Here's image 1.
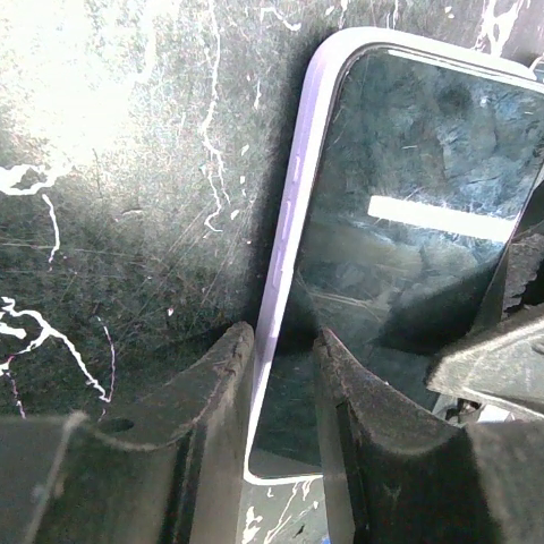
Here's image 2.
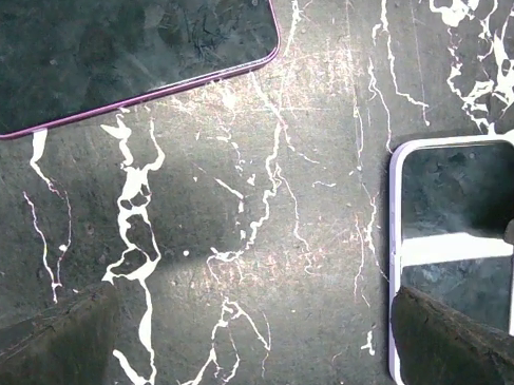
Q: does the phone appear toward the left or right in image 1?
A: Right.
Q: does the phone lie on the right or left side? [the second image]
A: Left.
